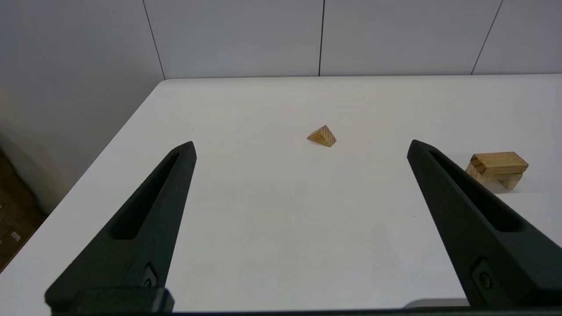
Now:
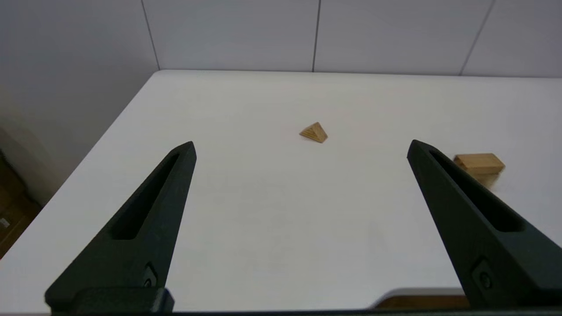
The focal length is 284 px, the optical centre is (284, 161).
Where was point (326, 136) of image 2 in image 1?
[334, 139]
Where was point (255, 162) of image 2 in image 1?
[261, 168]
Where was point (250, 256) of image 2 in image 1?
[257, 266]
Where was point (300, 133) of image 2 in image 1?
[308, 137]
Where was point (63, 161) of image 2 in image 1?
[71, 174]
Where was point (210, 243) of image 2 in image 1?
[214, 253]
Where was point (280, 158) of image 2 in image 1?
[287, 163]
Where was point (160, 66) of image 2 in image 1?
[165, 76]
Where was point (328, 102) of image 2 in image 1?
[335, 106]
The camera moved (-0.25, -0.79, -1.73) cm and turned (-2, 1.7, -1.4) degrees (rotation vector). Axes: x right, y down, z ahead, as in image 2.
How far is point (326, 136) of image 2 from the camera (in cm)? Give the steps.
Match in image 1: (334, 139)
Lens distortion: small
Without the rotation = (334, 139) rotated by (2, -1.7, 1.4) degrees = (326, 130)
Shift in y = 130 - 136 = -6 px, too small to triangulate
Depth ≈ 51.2 cm
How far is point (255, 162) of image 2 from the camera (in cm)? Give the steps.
Match in image 1: (261, 168)
Lens distortion: small
Without the rotation = (261, 168) rotated by (2, -1.7, 1.4) degrees = (252, 157)
Shift in y = 157 - 162 = -5 px, too small to triangulate
Depth ≈ 45.6 cm
